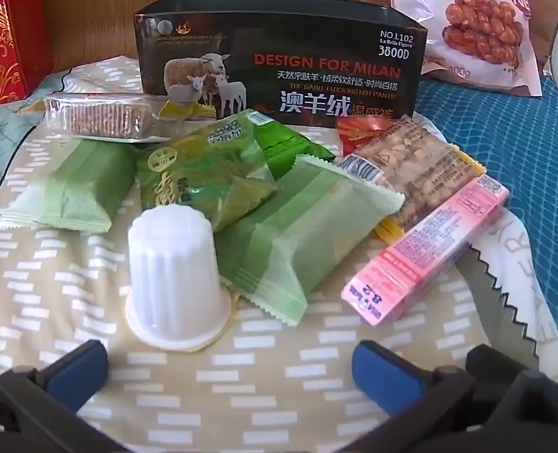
Prompt: Compute the depth of the white jelly cup at [176, 277] in camera coordinates. Reply in plain English.
Response: 12.9 centimeters.

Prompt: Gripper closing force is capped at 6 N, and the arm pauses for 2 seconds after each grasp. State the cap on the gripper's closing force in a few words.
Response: 6 N

Prompt: What is the direct line distance between the cracker pack at [105, 117] and the peanut bar at [414, 161]? Reply in plain English.
Response: Around 17.7 centimeters.

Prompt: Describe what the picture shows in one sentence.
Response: Several wrapped snacks, a small pink carton and an upside-down white cup lie on a patterned cloth in front of a black box, with gripper fingers at the bottom edge.

Prompt: Distance of the beige patterned cloth at [42, 293] from the lens? Reply in plain English.
Response: It's 15.5 centimeters away.

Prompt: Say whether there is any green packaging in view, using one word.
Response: Yes

Prompt: What's the camera depth reading for the surface at [509, 334]? Reply in plain English.
Response: Around 15.6 centimeters.

